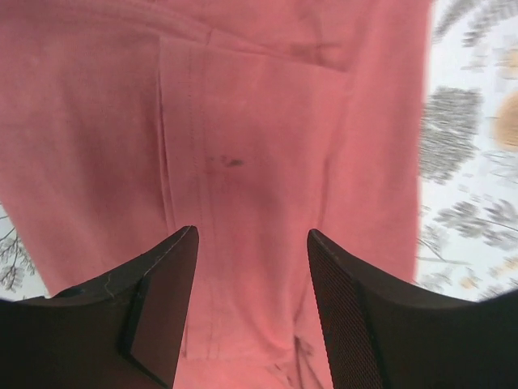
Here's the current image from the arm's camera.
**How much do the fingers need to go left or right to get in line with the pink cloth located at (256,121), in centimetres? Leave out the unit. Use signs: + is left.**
-0.3

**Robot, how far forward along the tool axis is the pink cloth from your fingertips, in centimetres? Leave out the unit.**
6.7

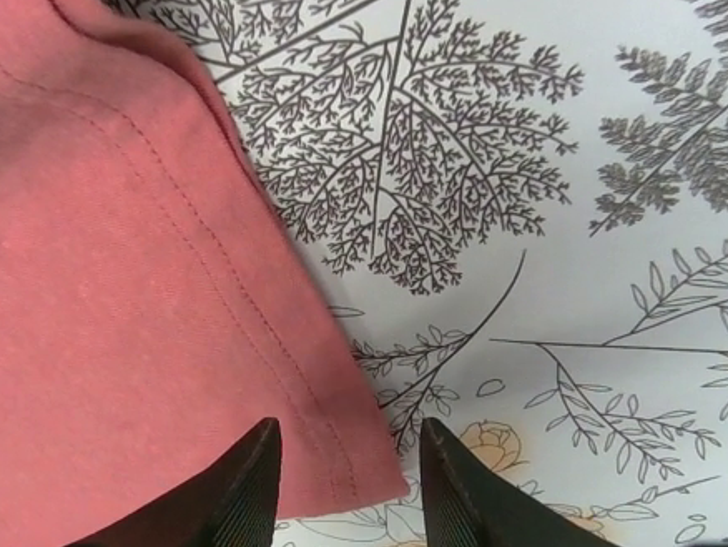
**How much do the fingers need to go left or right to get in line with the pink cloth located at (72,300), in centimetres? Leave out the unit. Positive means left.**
6.6

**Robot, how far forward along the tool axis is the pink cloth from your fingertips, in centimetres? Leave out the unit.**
2.6

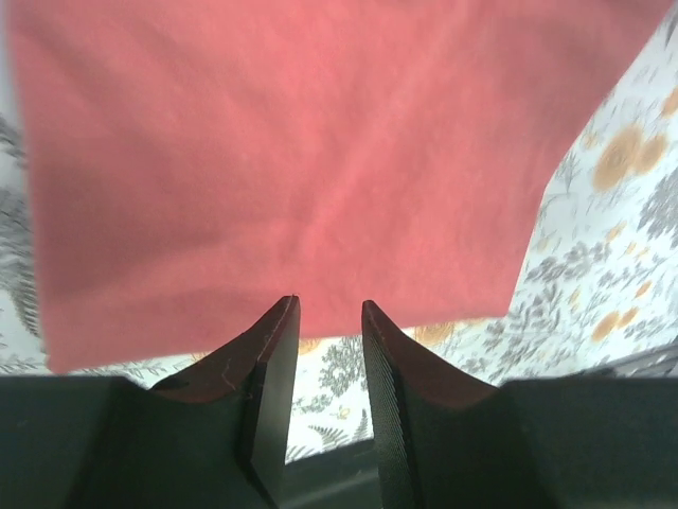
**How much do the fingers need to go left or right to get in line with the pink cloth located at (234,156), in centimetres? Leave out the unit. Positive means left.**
3.5

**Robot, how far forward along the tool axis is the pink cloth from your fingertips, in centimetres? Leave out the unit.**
4.7

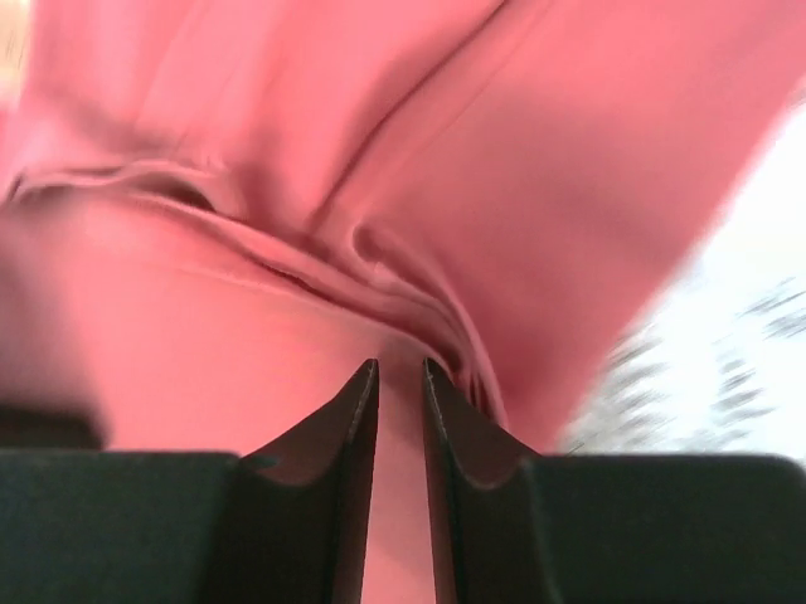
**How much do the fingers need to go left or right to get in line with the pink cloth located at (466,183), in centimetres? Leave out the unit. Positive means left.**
-2.2

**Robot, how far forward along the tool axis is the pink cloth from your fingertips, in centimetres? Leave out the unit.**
5.5

